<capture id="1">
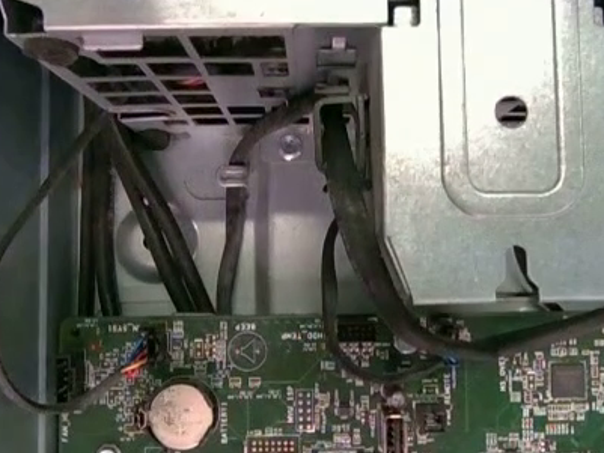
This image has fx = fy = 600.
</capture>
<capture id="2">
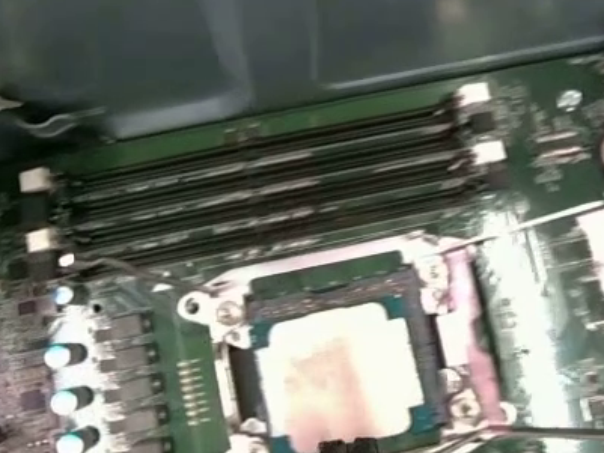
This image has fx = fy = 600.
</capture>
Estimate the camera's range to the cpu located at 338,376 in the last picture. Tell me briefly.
Close to 0.193 metres.
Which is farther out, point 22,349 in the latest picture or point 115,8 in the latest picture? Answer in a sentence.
Point 22,349 in the latest picture is further.
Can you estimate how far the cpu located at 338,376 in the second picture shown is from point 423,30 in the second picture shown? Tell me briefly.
Roughly 0.112 metres in a straight line.
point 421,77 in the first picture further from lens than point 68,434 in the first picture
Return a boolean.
false
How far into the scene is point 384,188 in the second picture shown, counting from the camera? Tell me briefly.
Approximately 0.209 metres.
